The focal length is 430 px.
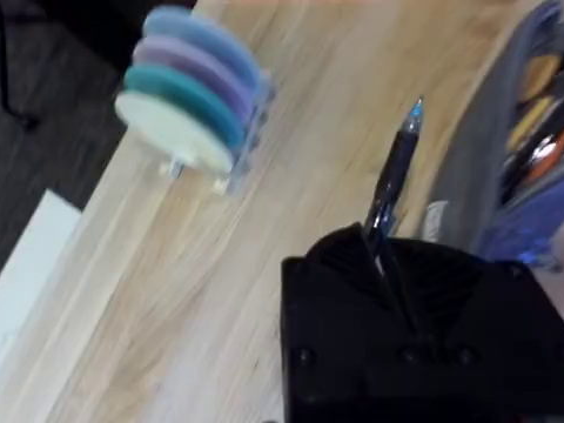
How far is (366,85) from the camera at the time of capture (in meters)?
0.410

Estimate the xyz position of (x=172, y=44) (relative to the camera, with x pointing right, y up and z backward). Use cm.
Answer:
(-8.8, 13.4, -34.2)

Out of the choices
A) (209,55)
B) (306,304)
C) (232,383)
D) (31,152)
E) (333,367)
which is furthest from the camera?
(31,152)

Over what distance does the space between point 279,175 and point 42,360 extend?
0.320 m

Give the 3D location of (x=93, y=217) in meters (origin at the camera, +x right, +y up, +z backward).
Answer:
(-0.209, -0.007, -0.471)

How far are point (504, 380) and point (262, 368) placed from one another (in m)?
0.299

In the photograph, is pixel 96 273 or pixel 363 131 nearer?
pixel 363 131

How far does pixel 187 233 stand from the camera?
43.3cm

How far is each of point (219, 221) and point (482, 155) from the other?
0.244 m

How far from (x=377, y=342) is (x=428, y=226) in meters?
0.226

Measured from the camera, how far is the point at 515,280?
156 millimetres

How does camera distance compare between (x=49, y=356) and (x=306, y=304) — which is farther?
(x=49, y=356)

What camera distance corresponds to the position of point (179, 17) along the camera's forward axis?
34.5cm

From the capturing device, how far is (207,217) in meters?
0.431

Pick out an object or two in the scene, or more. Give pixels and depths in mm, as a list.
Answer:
- dark pen (389, 194): 197 mm
- open bag (543, 141): 322 mm

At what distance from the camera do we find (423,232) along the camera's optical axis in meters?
0.350

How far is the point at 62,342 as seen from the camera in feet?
1.472

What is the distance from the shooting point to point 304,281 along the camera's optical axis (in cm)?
15.9
